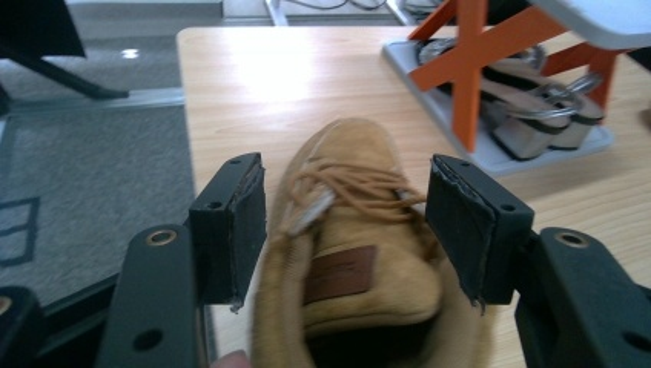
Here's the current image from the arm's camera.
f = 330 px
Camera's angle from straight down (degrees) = 38
